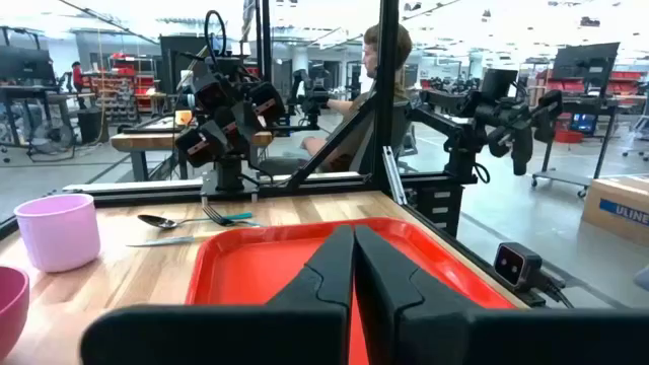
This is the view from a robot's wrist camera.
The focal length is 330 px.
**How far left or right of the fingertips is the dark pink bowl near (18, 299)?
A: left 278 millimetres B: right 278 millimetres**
A

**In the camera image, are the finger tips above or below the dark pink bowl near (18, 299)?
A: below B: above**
B

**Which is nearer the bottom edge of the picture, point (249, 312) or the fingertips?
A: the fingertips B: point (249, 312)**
B

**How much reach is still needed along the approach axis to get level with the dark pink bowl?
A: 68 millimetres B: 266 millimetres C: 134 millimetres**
C

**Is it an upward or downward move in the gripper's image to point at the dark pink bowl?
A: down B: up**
A

